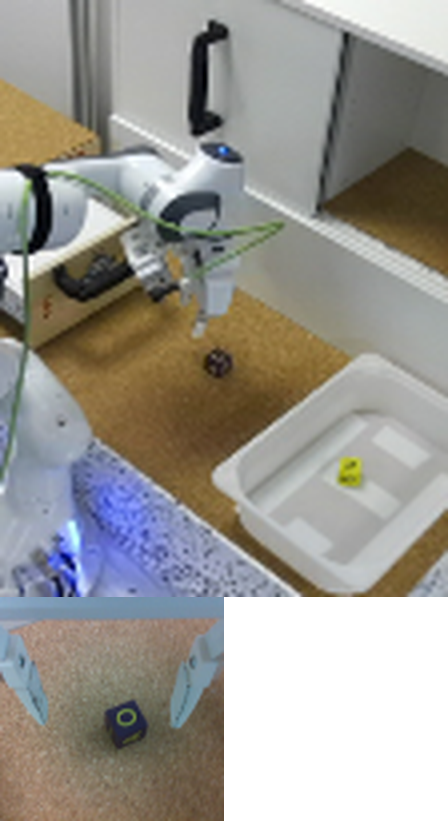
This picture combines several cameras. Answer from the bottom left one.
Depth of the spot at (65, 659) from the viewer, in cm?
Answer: approximately 37.6cm
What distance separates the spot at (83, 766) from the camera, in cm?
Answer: approximately 30.4cm
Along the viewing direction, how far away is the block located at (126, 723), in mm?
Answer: approximately 294mm
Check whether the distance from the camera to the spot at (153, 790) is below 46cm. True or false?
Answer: true
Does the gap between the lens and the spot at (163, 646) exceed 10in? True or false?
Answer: true
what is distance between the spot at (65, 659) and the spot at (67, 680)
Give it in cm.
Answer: approximately 3.5cm
